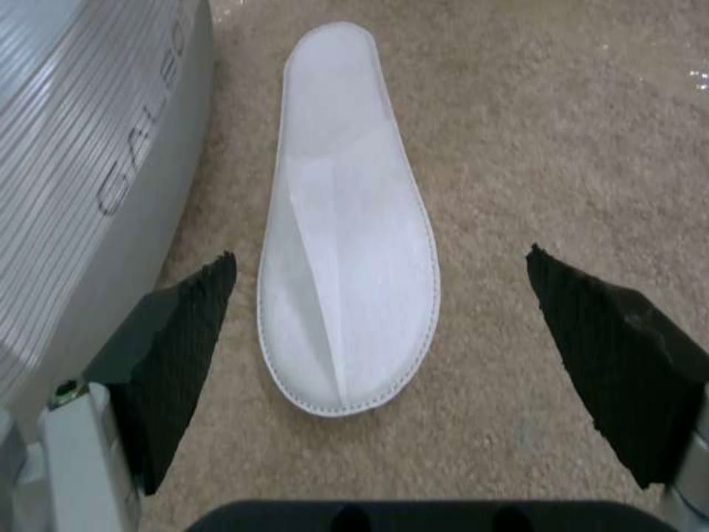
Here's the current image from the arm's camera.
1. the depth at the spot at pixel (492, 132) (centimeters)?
25
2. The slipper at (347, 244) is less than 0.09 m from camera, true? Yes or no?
No
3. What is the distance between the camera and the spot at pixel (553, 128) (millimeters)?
242
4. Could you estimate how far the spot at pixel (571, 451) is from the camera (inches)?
6
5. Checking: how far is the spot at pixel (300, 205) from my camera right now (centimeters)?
22
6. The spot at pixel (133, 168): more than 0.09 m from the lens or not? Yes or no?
Yes
